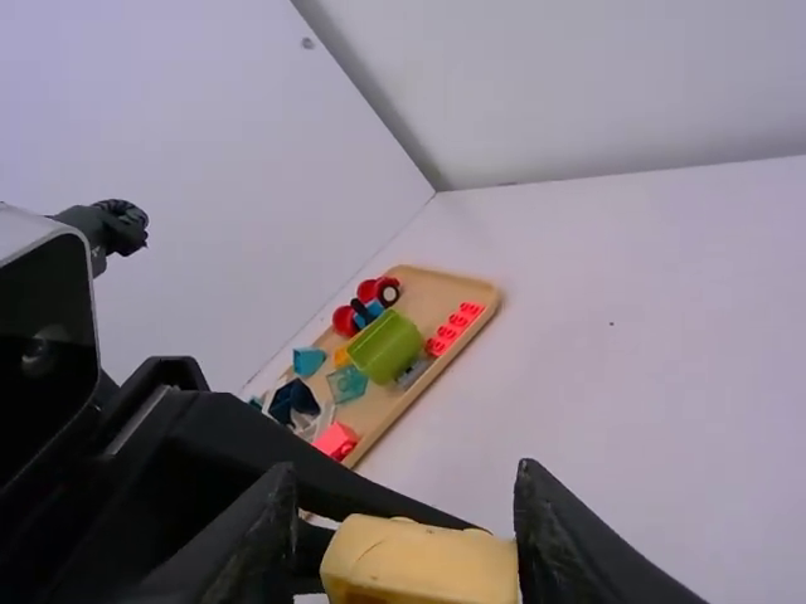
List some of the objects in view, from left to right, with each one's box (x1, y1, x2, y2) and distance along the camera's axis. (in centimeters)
1. dark blue block: [268, 379, 320, 425], 48.9 cm
2. teal plastic block: [293, 347, 327, 378], 61.4 cm
3. wooden tray: [304, 266, 501, 467], 56.3 cm
4. red toy brick: [312, 422, 358, 462], 41.5 cm
5. teal plastic block: [326, 365, 368, 404], 49.8 cm
6. red toy car: [332, 277, 400, 338], 60.0 cm
7. green plastic container: [346, 308, 423, 385], 44.6 cm
8. red toy brick: [426, 337, 448, 357], 45.2 cm
9. red toy brick: [437, 325, 460, 342], 45.6 cm
10. red toy brick: [448, 312, 472, 330], 45.7 cm
11. red toy brick: [460, 302, 485, 317], 46.3 cm

